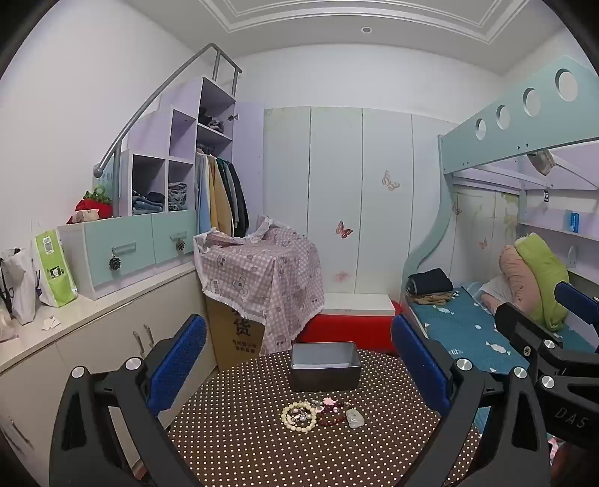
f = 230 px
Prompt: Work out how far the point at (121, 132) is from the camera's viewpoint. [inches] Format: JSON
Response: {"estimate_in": 27}

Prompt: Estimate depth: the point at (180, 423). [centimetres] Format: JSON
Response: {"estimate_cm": 29}

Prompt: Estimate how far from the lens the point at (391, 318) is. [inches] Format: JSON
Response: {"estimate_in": 56}

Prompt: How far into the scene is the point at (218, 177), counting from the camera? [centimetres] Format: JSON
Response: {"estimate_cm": 135}

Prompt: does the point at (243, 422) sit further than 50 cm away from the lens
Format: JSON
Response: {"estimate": false}

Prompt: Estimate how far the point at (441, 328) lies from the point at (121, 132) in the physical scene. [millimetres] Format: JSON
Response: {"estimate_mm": 1896}

